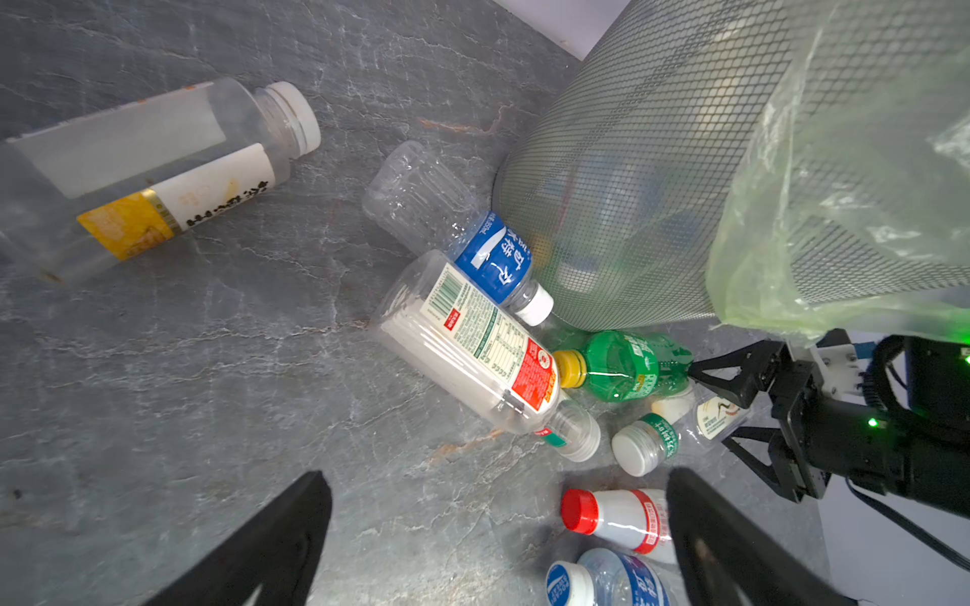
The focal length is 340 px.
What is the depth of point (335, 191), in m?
0.259
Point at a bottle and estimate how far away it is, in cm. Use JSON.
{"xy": [419, 203], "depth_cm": 23.0}
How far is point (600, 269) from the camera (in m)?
0.251
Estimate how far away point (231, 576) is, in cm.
6.3
